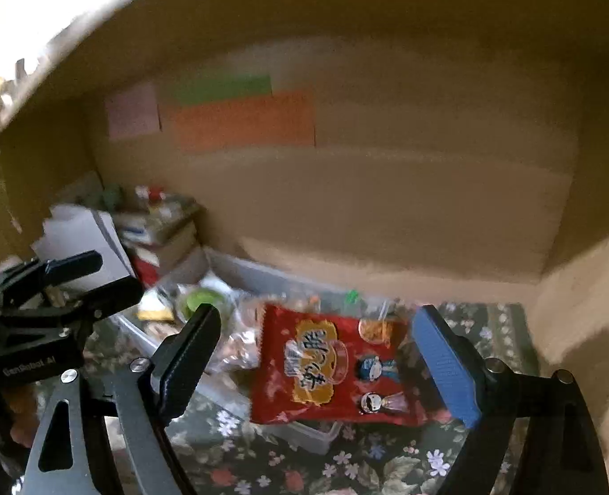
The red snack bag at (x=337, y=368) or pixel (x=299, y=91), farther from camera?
pixel (x=299, y=91)
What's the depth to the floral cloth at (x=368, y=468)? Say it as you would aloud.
eighteen centimetres
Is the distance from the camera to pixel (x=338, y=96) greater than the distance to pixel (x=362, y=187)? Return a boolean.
false
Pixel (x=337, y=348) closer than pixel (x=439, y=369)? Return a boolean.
false
